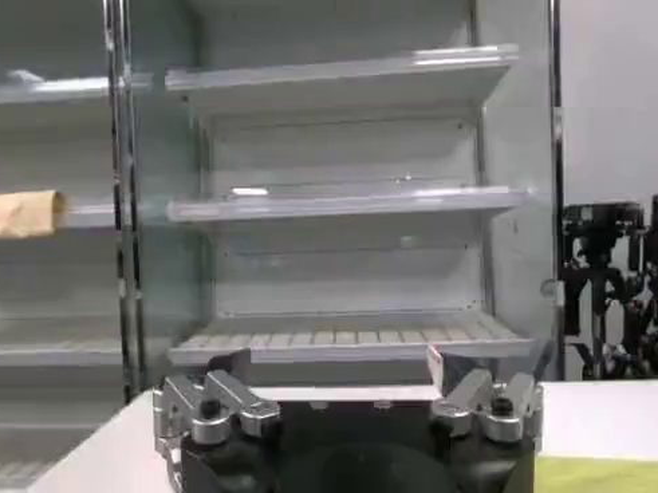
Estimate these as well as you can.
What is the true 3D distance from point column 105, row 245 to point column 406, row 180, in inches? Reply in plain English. The actual distance between point column 105, row 245 and point column 406, row 180 is close to 41.0 inches.
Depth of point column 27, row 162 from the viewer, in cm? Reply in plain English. The estimated depth of point column 27, row 162 from the camera is 151.5 centimeters.
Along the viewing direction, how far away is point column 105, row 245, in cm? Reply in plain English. The z-distance from the camera to point column 105, row 245 is 146.7 centimeters.
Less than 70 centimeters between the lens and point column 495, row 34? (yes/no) No.
